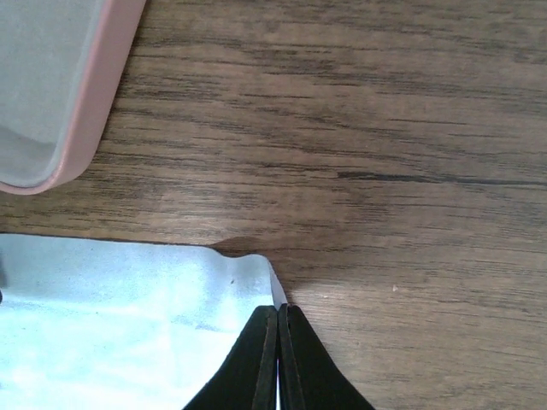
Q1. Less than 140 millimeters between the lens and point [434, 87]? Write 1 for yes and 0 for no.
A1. 1

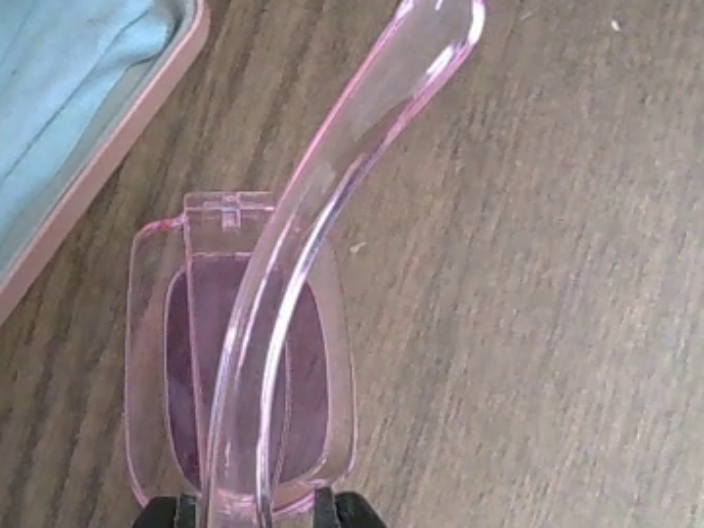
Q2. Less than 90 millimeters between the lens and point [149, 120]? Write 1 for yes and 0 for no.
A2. 0

